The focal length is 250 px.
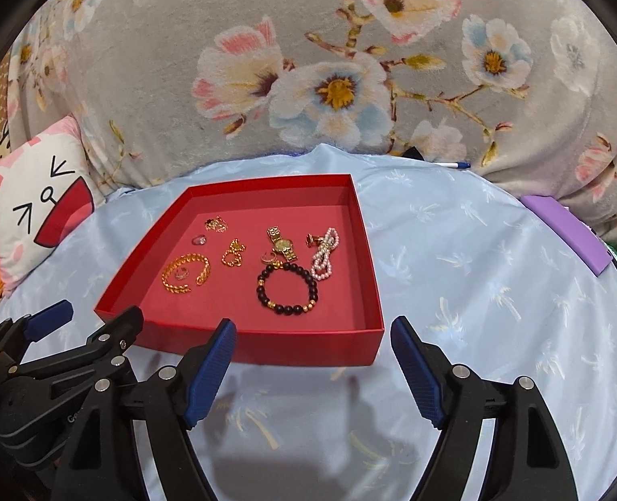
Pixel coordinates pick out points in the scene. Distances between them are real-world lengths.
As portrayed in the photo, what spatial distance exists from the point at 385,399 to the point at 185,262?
254 mm

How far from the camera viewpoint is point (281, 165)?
0.425 m

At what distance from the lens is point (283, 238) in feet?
0.979

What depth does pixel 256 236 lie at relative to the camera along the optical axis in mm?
306

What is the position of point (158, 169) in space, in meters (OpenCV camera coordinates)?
(-0.342, -0.186, 0.473)

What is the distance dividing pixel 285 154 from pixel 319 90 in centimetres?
14.7

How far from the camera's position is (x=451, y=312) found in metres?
0.193

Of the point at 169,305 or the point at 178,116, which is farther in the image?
the point at 178,116

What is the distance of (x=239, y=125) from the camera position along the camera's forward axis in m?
0.418

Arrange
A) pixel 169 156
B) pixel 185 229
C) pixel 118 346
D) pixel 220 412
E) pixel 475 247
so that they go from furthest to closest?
pixel 169 156
pixel 185 229
pixel 475 247
pixel 220 412
pixel 118 346

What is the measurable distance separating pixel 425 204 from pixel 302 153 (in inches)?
10.25

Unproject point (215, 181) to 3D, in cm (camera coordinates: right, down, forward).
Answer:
(-16.9, -12.6, 41.9)

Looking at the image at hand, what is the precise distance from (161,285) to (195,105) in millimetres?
342

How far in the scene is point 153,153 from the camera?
1.450 ft

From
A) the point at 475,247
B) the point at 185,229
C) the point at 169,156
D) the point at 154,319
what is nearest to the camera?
the point at 154,319

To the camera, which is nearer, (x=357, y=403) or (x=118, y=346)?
(x=118, y=346)

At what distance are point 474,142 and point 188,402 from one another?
0.564 metres

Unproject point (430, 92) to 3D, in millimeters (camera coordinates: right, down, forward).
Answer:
(213, -283, 338)

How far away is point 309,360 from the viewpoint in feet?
0.535

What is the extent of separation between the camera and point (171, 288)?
0.775 feet

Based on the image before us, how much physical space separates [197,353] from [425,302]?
19.7 cm

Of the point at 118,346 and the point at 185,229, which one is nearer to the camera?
the point at 118,346

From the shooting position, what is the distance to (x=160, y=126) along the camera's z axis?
39.9 cm
